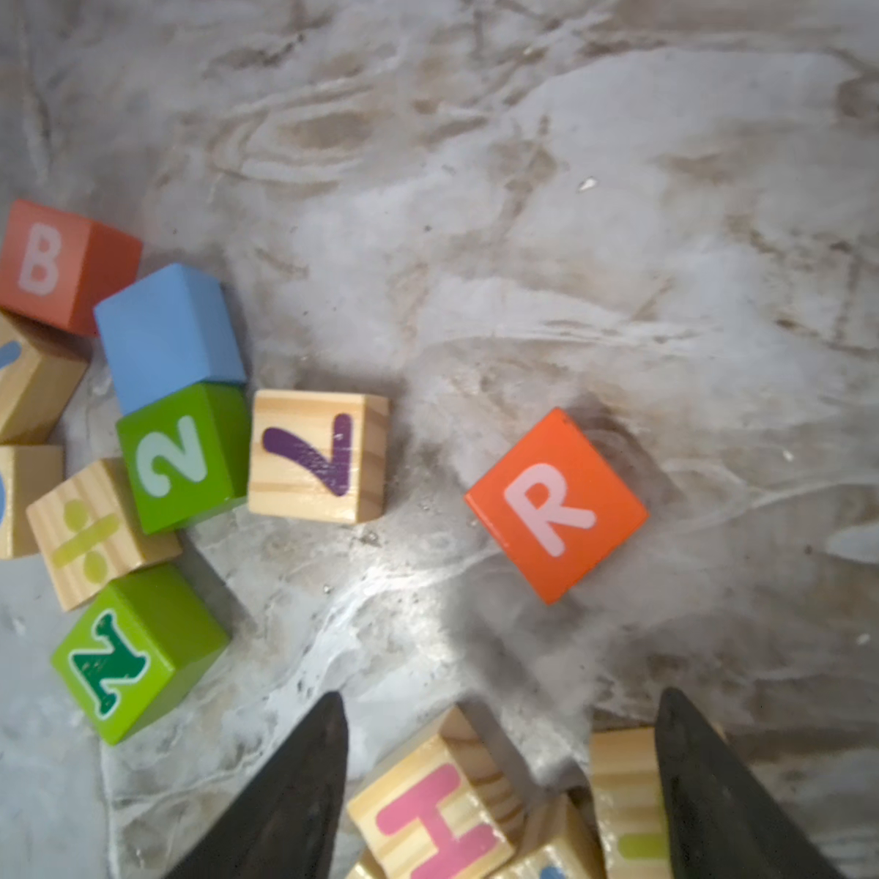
Q1. Suppose the yellow block at pixel (95, 544) gets bumped leftward in the photo. Does that move it toward the centre?
A1. No.

Q2. Where would you grab the yellow block at pixel (95, 544), its left or right side, to pull it in toward the middle of the image?
A2. Right.

